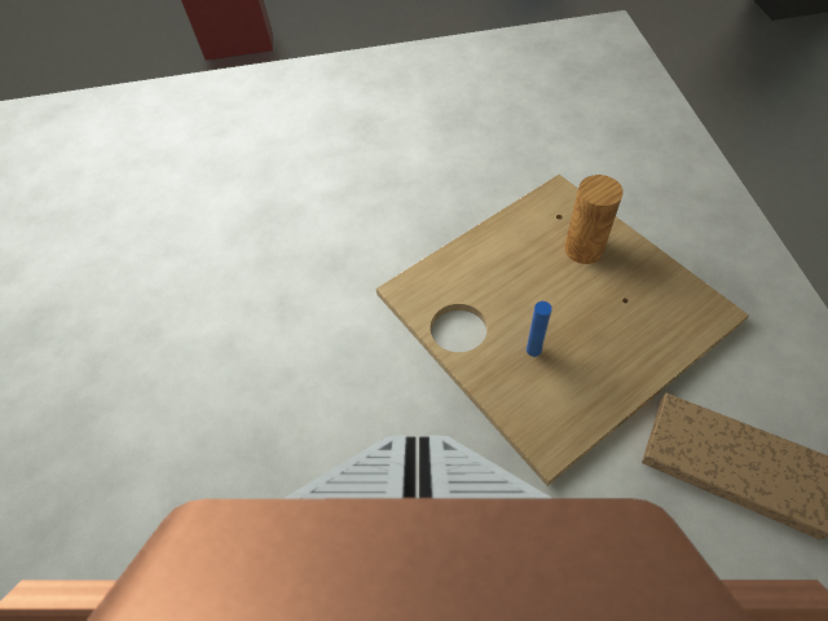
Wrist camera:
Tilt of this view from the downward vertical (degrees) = 34
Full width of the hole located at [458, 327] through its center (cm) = 4.5
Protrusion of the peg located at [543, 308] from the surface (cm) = 5.7
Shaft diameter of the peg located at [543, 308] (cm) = 1.2
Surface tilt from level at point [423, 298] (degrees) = 0
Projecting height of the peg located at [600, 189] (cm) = 6.9
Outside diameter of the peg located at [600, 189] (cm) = 3.2
